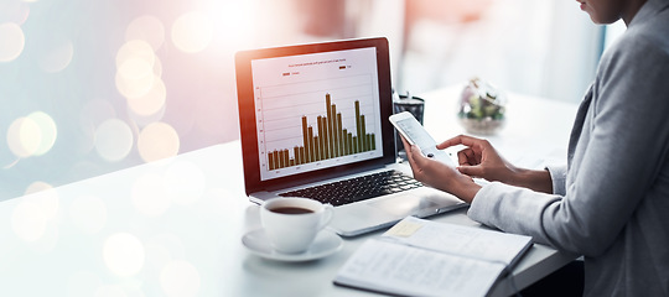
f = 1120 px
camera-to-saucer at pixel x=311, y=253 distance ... 1.59 m
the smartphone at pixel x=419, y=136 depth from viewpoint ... 1.91 m
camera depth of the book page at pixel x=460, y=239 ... 1.64 m
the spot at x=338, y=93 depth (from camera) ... 1.95 m
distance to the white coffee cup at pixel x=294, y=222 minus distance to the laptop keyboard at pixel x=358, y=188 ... -0.34 m
